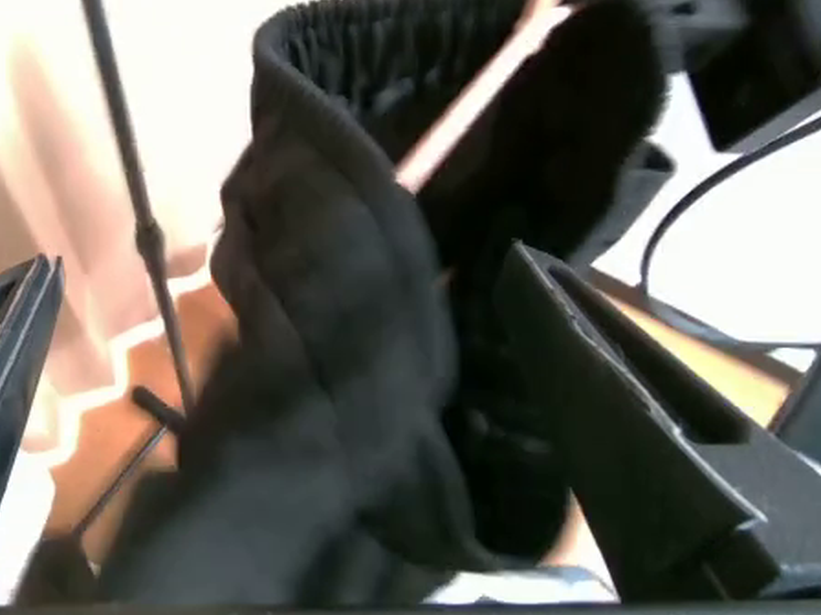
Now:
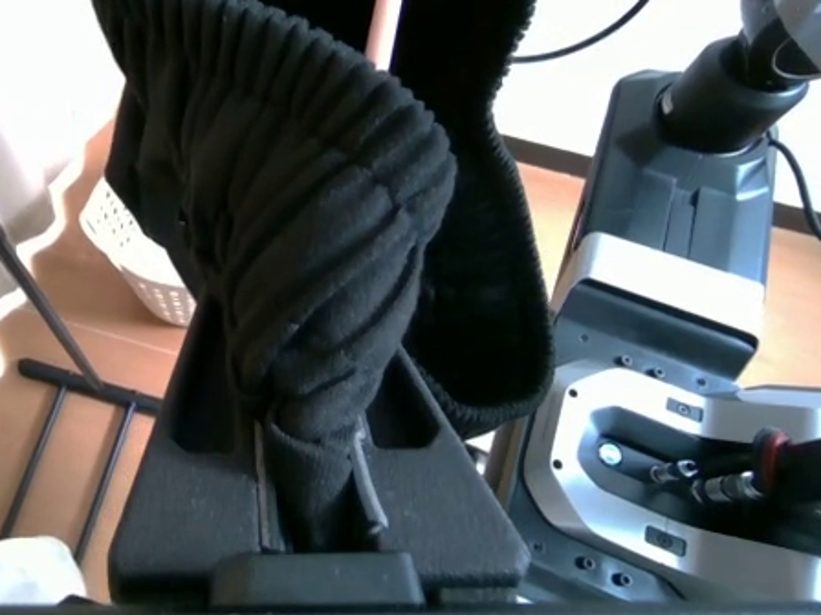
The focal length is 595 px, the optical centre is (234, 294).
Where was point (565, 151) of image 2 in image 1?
[770, 349]
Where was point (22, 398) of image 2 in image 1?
[128, 422]
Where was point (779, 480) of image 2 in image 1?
out of view
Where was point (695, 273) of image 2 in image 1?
out of view
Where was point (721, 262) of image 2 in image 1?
out of view
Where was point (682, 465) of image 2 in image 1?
out of view
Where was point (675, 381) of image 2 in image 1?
out of view
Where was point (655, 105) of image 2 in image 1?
out of view
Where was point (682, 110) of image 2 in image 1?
out of view
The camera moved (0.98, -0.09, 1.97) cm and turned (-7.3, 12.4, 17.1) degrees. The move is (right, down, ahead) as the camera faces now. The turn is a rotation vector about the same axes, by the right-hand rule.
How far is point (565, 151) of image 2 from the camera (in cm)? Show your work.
Same point in image 1: (770, 349)
Lens distortion: too large to triangulate
Depth: about 159.5 cm
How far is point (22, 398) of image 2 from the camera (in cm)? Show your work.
Same point in image 1: (128, 422)
Lens distortion: small
Without the rotation = (128, 422) rotated by (7.3, -12.4, -17.1) degrees = (27, 396)
Parallax in x = 27 - 22 = 5 px, too small to triangulate
Depth: about 135.7 cm
